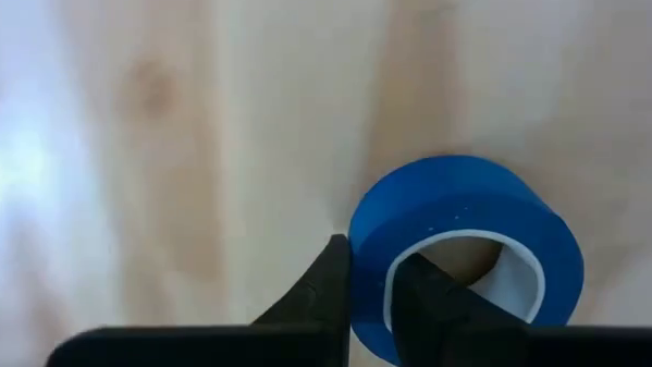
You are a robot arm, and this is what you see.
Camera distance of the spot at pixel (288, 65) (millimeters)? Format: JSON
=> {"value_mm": 107}
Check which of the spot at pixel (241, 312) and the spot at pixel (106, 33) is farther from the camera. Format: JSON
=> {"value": "spot at pixel (241, 312)"}
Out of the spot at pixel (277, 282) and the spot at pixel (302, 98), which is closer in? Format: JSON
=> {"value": "spot at pixel (302, 98)"}
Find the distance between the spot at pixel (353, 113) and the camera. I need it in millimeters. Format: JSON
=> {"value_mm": 112}
